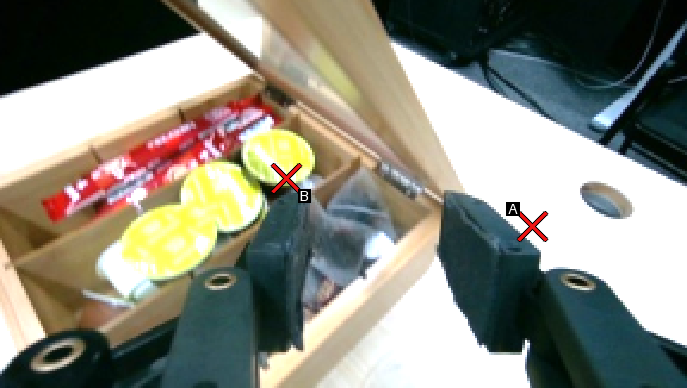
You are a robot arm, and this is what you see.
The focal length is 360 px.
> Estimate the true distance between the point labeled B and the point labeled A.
Approximately 232 mm.
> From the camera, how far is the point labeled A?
Approximately 335 mm.
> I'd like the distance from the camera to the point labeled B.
Approximately 259 mm.
